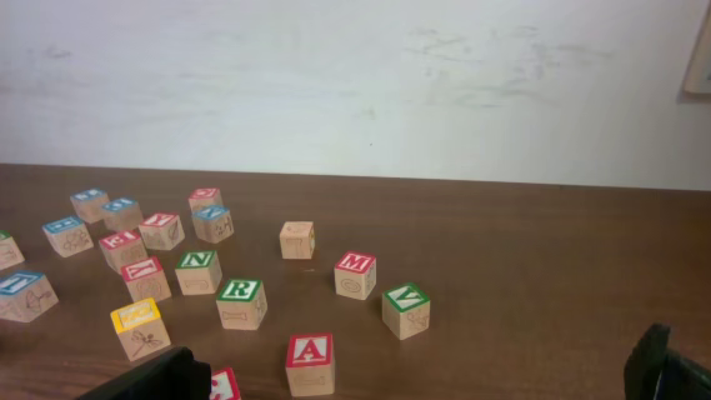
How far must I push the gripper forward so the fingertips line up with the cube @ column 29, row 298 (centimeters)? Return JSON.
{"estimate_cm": 21.4}
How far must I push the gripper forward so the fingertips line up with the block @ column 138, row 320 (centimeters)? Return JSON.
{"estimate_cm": 17.6}
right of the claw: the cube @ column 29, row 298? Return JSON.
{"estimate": false}
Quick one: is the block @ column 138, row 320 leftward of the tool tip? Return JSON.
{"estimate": true}
